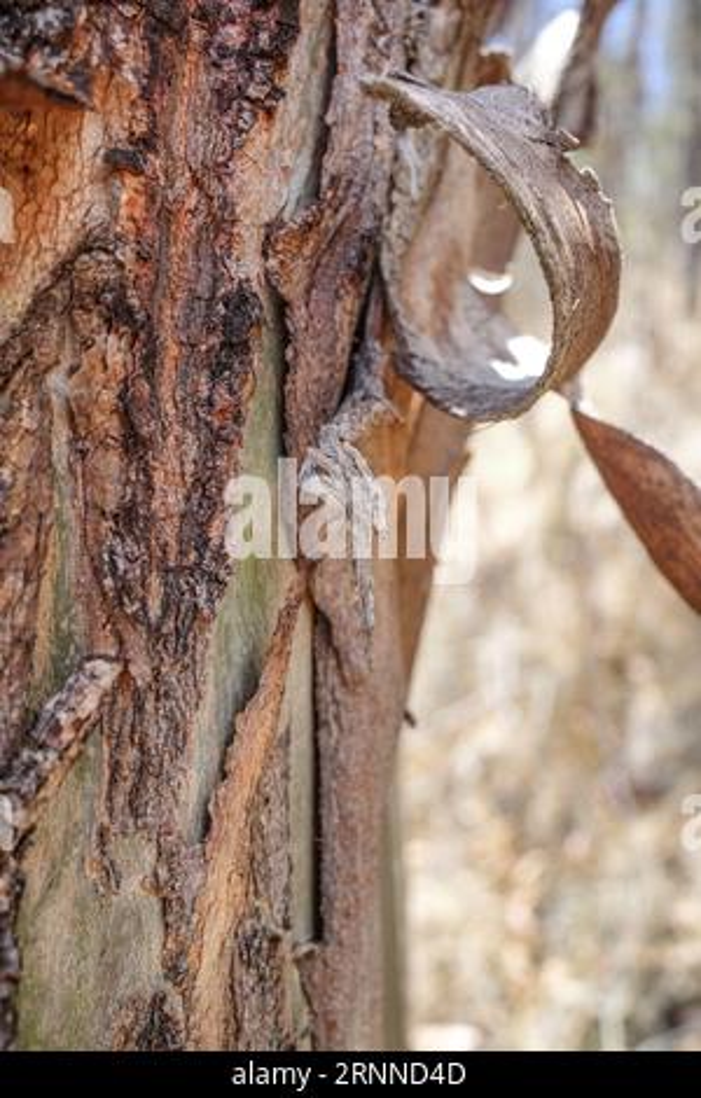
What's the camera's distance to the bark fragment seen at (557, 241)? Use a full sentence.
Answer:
From the viewpoint of this photo, the bark fragment seen at (557, 241) is 565 mm away.
